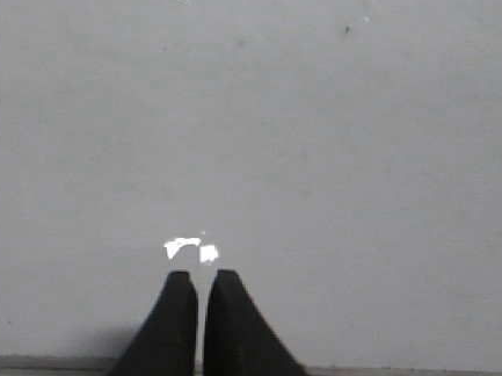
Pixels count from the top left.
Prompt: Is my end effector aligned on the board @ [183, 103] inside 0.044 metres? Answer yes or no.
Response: Yes

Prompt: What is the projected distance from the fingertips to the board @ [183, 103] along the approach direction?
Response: 0.055 metres

